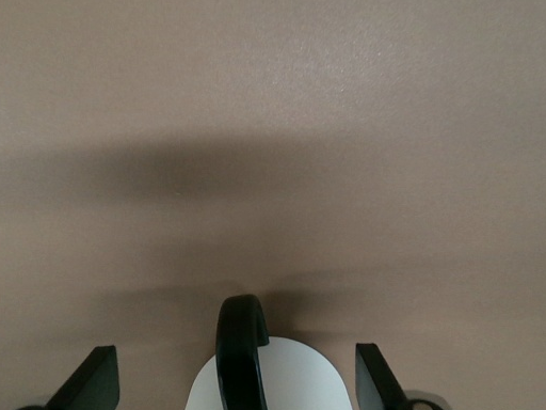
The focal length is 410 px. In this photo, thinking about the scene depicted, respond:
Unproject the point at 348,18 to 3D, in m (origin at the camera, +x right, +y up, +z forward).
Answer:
(0.035, 0.086, 0.190)

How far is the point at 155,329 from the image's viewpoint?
220 millimetres

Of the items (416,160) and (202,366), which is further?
(202,366)

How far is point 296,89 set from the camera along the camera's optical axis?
0.644 ft

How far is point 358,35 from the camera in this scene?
7.54 inches

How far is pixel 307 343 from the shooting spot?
222 millimetres

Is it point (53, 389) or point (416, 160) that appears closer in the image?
point (416, 160)

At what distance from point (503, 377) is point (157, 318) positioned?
191 mm

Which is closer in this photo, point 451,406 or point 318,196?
point 318,196

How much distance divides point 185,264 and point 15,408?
0.133 meters

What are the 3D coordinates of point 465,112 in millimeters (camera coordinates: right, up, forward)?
(92, 44, 199)

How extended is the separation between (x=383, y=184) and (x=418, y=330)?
82mm

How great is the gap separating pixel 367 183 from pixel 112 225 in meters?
0.131

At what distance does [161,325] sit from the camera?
22.0 cm

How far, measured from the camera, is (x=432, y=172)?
20.4cm

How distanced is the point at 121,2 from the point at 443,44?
151 mm

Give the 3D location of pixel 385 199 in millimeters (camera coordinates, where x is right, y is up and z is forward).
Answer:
(56, 3, 207)

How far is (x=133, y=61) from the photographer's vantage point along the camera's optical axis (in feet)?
0.634

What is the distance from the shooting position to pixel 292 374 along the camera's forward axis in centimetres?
18.7

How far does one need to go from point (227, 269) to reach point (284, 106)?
3.43 inches

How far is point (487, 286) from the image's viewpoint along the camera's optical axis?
0.709 ft
